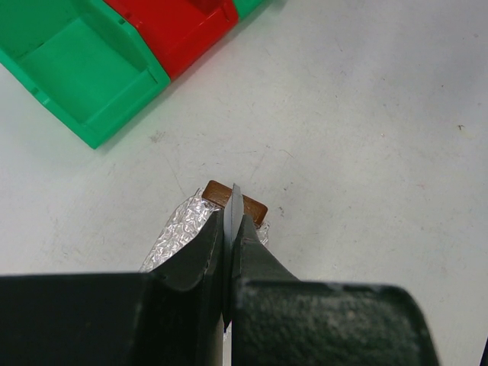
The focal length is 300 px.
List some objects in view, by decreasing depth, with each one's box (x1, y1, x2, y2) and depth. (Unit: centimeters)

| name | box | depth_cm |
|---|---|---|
| red plastic bin | [104, 0, 239, 80] | 39.5 |
| green plastic bin | [0, 0, 170, 148] | 37.6 |
| aluminum foil | [140, 188, 270, 271] | 33.7 |
| brown chocolate bar | [202, 181, 268, 227] | 26.9 |

